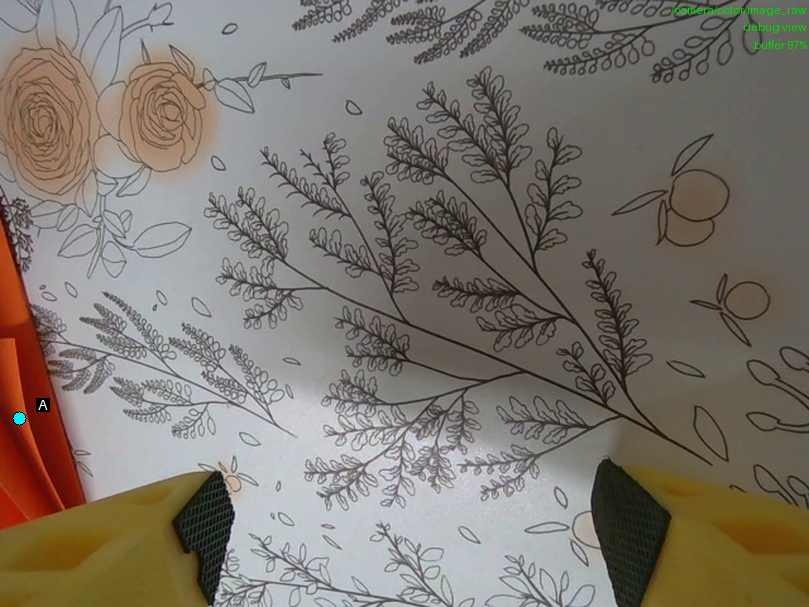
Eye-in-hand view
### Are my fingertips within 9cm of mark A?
no

